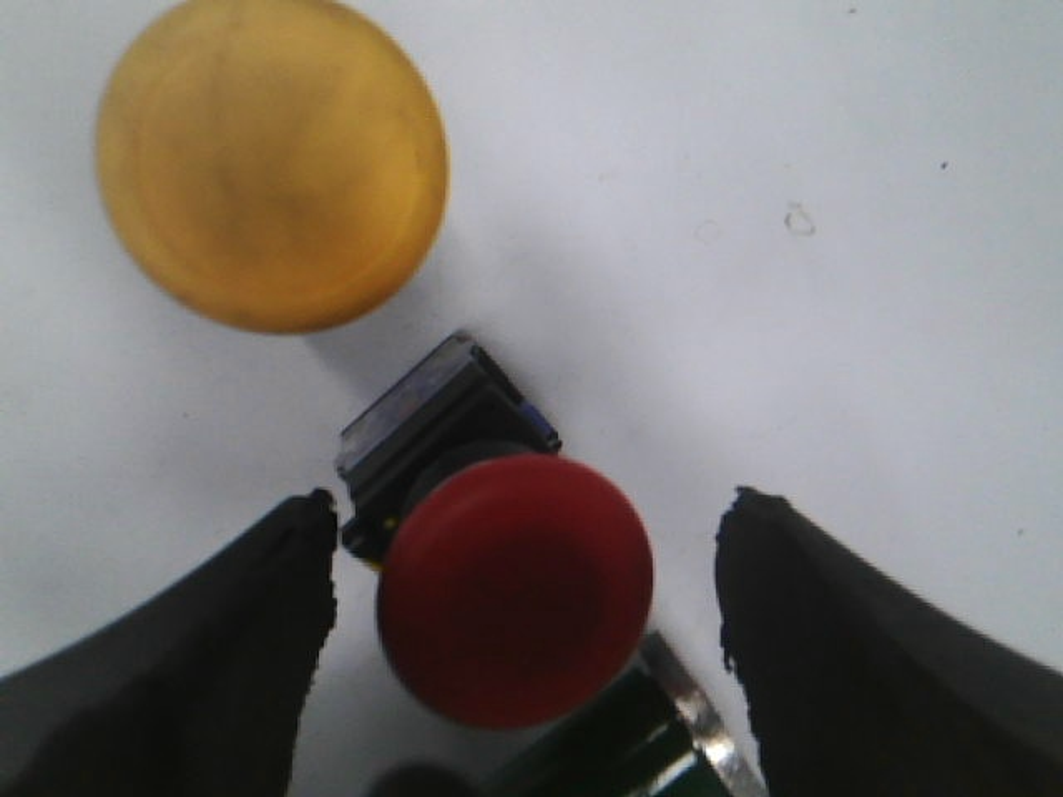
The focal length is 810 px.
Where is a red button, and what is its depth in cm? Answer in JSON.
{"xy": [515, 596], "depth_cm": 10.8}
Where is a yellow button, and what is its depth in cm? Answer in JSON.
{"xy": [271, 145], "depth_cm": 8.9}
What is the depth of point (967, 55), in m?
0.194
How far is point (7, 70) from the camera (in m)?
0.145
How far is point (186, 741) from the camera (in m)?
0.077
